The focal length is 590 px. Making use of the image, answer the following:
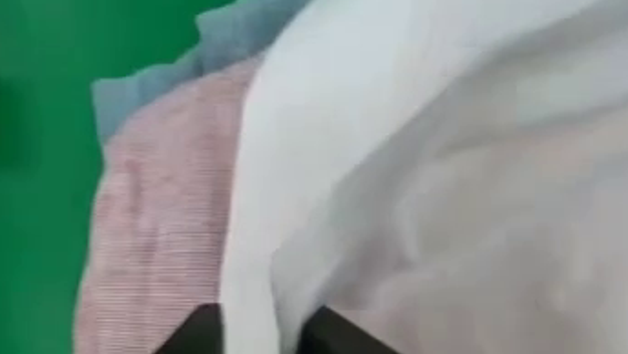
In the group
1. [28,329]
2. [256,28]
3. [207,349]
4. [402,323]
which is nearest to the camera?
[207,349]

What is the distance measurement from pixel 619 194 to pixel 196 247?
0.099m

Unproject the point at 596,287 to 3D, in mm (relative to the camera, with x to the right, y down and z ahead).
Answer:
(58, 23, 133)

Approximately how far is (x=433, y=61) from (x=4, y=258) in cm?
25.1

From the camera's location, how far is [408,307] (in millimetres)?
133

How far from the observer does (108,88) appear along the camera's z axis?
236 millimetres

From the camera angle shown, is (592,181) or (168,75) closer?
(592,181)

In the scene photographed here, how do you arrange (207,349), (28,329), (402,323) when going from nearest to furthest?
(207,349)
(402,323)
(28,329)

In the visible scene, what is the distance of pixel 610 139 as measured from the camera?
0.451 ft

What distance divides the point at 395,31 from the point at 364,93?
16 millimetres

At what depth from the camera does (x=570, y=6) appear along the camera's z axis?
13.1 cm

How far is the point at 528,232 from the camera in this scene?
0.136 m

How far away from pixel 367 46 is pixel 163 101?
74 millimetres

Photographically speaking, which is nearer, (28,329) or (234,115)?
(234,115)

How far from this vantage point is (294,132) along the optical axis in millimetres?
147

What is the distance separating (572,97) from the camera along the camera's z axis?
0.446 feet

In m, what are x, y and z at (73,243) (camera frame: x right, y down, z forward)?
(-0.119, 0.033, 0.278)

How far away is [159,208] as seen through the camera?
16.8cm

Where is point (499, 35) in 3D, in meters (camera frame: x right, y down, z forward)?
(0.037, -0.029, 0.133)

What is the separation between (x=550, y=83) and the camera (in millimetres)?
135

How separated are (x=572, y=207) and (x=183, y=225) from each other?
95 millimetres

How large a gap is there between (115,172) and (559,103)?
12.4 cm

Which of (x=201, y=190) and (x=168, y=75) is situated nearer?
(x=201, y=190)
